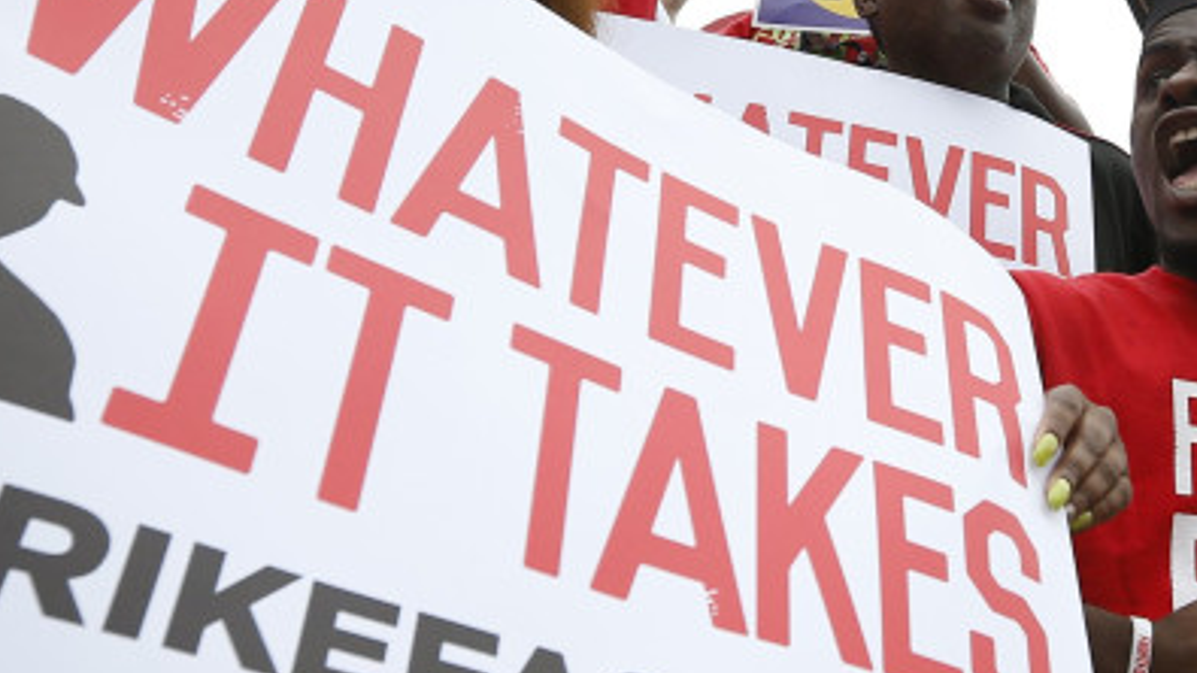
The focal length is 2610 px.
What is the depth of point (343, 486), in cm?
143.4
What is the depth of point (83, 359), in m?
1.395
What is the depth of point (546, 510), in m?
1.487
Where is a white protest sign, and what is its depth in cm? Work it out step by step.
Location: (898, 140)
Edges: (601, 25), (1092, 219)
Apparent span = sqrt((1092 - 601)^2 + (219 - 25)^2) = 528 px
Real span: about 51.4 cm
Depth = focal length * real span / apparent span = 2610 * 51.4 / 528 = 254.1 cm
